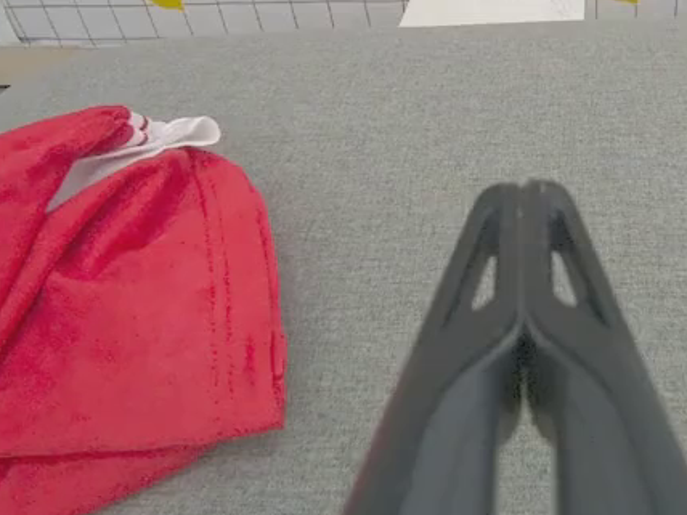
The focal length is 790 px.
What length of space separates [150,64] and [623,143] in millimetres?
288

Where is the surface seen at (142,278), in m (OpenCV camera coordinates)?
(-0.063, 0.005, 0.272)

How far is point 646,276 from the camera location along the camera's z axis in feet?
0.882

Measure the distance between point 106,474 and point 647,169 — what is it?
0.223 m

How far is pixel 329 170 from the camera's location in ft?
1.158

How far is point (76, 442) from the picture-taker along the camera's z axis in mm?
251

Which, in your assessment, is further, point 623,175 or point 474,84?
point 474,84

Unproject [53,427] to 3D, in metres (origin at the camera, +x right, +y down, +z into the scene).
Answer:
(-0.082, 0.048, 0.253)

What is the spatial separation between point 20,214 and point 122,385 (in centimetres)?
6.8

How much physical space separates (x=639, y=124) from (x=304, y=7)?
0.761 meters

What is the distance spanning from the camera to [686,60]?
373 millimetres

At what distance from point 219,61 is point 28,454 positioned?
0.271 m

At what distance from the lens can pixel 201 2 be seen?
1056mm

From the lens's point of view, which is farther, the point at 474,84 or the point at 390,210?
the point at 474,84

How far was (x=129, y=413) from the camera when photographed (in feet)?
0.820

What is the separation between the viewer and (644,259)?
274 mm

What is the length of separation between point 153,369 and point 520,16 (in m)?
0.758

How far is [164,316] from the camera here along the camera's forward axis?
261mm

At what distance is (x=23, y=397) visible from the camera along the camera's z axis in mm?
260

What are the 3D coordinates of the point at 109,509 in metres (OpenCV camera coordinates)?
(-0.068, 0.074, 0.260)
